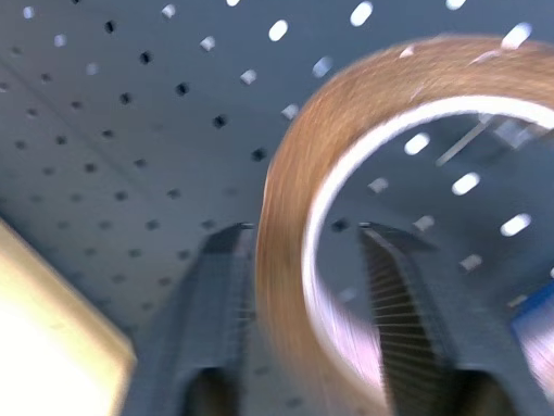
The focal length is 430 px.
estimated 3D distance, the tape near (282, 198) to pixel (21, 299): 21 cm
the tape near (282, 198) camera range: 11 cm
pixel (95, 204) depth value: 23 cm
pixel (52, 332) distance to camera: 25 cm
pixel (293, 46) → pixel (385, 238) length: 10 cm
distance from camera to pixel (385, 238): 9 cm
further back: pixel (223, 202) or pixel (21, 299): Pixel (21, 299)
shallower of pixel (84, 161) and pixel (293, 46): Pixel (293, 46)
